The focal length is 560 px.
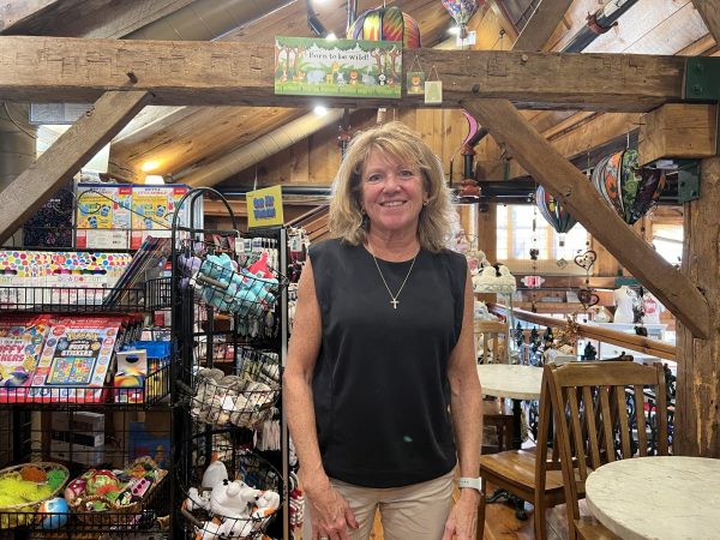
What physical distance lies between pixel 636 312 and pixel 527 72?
20.1ft

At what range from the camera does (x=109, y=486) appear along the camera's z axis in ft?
7.40

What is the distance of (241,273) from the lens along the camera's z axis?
200cm

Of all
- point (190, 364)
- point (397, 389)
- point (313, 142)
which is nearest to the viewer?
point (397, 389)

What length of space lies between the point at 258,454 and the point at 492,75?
191cm

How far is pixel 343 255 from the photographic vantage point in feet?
4.33

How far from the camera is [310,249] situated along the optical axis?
52.2 inches

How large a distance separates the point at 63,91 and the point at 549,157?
7.02 ft

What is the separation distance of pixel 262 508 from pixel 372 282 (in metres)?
1.19

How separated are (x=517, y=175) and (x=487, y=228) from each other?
844 millimetres

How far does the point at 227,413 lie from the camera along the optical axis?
1995 mm

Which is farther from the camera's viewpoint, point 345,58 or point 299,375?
point 345,58

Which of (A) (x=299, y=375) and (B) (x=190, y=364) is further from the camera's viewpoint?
(B) (x=190, y=364)

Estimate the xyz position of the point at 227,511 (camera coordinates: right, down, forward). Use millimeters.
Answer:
(-469, 856, 1981)

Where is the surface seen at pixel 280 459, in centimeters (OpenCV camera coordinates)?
(-32, 77, 228)

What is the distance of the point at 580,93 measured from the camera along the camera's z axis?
2.49 m

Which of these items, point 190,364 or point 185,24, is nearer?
point 190,364

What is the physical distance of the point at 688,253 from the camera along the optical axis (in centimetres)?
256

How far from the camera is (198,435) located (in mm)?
2217

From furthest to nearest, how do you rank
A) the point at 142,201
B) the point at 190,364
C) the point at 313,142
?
the point at 313,142, the point at 142,201, the point at 190,364

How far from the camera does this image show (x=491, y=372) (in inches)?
131

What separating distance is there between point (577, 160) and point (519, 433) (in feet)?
11.9

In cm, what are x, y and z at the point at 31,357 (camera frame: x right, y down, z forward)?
(-126, 33, 215)
